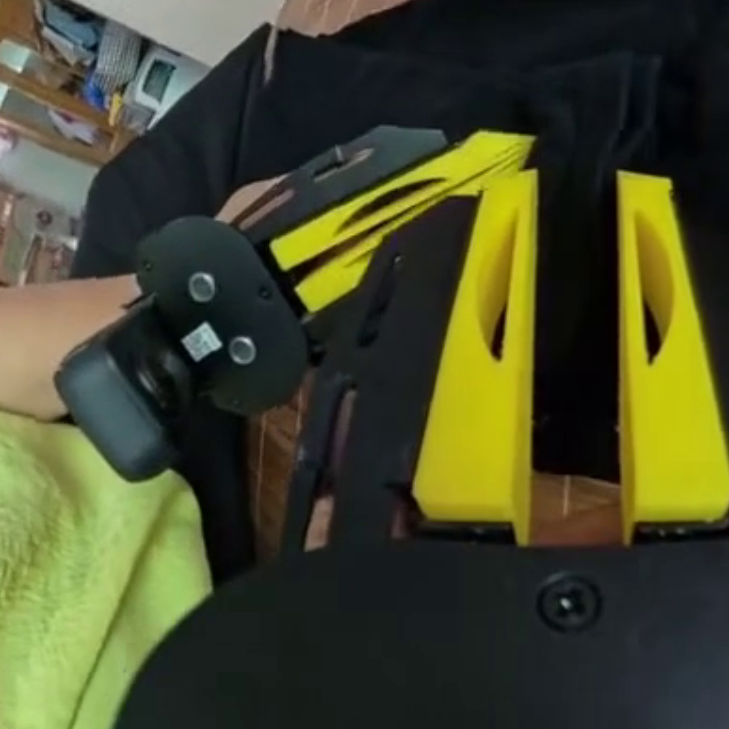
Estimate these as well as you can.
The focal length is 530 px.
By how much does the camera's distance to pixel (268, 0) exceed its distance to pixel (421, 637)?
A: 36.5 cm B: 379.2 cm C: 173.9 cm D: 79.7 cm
C: 173.9 cm
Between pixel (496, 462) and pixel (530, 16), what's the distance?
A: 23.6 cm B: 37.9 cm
A: 23.6 cm
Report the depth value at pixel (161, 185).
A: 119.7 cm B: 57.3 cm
B: 57.3 cm
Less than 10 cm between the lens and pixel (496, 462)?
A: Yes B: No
A: Yes
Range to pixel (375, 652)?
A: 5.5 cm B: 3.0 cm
A: 5.5 cm
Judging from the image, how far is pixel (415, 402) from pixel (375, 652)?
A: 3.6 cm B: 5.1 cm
A: 3.6 cm
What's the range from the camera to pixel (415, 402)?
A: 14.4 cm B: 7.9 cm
B: 7.9 cm
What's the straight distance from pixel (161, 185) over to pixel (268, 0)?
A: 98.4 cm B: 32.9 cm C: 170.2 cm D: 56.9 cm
C: 170.2 cm
